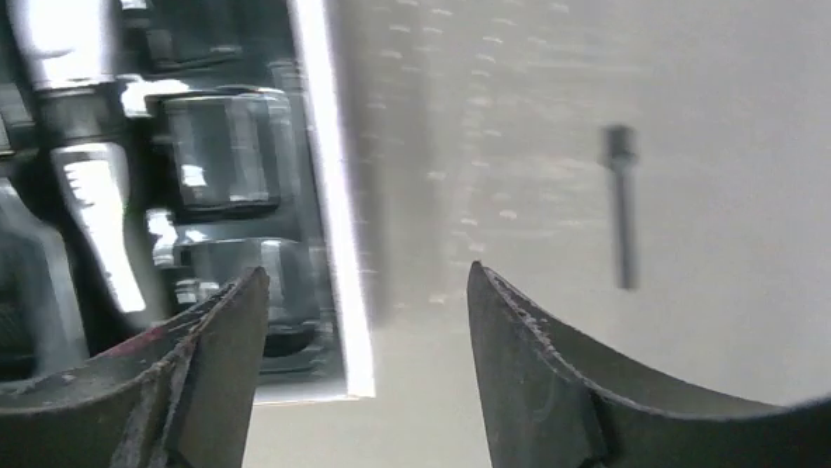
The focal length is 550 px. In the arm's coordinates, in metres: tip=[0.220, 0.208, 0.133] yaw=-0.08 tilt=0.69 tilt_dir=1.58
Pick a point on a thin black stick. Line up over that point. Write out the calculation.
Thin black stick: at (621, 205)
Going straight down, the gripper lands at: (389, 198)
Error right in the picture ≈ 0.112 m
Error up in the picture ≈ -0.002 m
Picture right, in the arm's axes = (cos(yaw), sin(yaw)) = (cos(-0.08), sin(-0.08)) = (0.997, -0.080)
Picture up, in the arm's axes = (-sin(yaw), cos(yaw)) = (0.080, 0.997)
Move = error right * picture right + error up * picture up = 0.112 * (0.997, -0.080) + (-0.002) * (0.080, 0.997) = (0.112, -0.011) m
Goal = tip + move = (0.220, 0.208) + (0.112, -0.011) = (0.332, 0.197) m
Distance to move = sqrt(0.112^2 + (-0.011)^2) = 0.113 m
Lined up before moving (within 0.02 m)? 0.113 >= 0.02, so no
